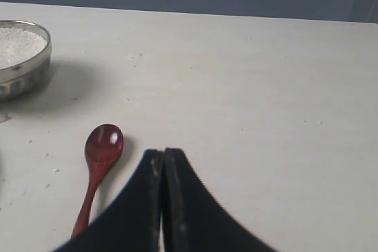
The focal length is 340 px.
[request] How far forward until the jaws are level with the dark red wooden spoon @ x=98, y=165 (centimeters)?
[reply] Roughly 18.0 centimeters.
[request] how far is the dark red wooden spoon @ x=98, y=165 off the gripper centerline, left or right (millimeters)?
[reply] Just about 63 millimeters to the left.
